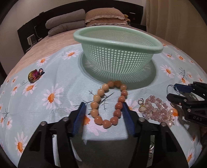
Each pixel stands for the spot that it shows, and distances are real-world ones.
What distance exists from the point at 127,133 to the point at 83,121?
0.063 metres

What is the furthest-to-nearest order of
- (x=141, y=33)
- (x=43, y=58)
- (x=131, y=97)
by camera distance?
(x=43, y=58)
(x=141, y=33)
(x=131, y=97)

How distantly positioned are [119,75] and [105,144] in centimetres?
12.6

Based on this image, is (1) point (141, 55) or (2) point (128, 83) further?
(2) point (128, 83)

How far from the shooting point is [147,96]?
0.127 m

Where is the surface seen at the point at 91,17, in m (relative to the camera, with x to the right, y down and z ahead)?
(-0.180, -1.020, 0.891)

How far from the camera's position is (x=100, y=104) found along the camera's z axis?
11.9cm

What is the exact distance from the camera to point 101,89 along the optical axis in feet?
0.428

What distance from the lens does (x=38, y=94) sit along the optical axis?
0.424ft

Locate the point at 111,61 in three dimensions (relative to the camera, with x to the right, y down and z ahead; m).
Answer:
(0.012, -0.035, 0.120)

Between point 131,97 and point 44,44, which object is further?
point 44,44

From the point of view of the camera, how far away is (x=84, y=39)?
0.101 meters

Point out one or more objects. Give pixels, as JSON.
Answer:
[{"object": "orange bead bracelet", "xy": [108, 103]}]

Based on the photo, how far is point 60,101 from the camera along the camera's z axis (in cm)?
11.7

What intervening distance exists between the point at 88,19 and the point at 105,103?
1306mm

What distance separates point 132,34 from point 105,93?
218 millimetres

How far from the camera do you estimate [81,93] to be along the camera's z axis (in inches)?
5.11

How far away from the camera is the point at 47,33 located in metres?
1.049
